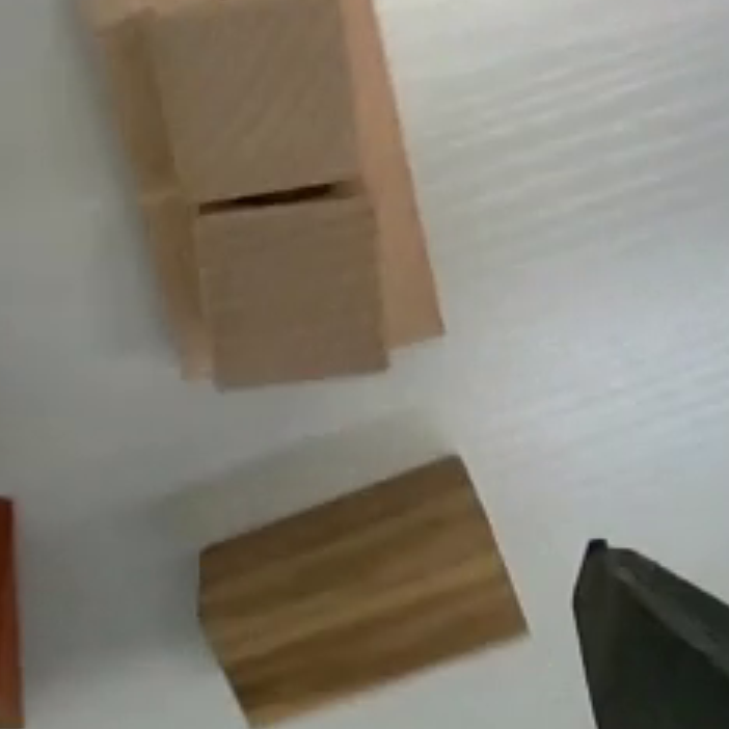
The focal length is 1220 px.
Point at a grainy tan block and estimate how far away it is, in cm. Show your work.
Location: (375, 587)
Opposite edges: (213, 645), (494, 542)
Apparent span = sqrt((494 - 213)**2 + (645 - 542)**2) = 299 px
True span ~ 5.8 cm
Distance = focal length * true span / apparent span = 1220 * 5.8 / 299 = 23.7 cm
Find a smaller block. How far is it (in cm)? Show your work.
Location: (257, 98)
Opposite edges: (162, 111), (350, 80)
Apparent span = sqrt((350 - 162)**2 + (111 - 80)**2) = 191 px
True span ~ 2.9 cm
Distance = focal length * true span / apparent span = 1220 * 2.9 / 191 = 18.5 cm
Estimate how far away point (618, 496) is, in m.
0.263
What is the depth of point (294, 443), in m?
0.256
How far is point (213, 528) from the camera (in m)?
0.262
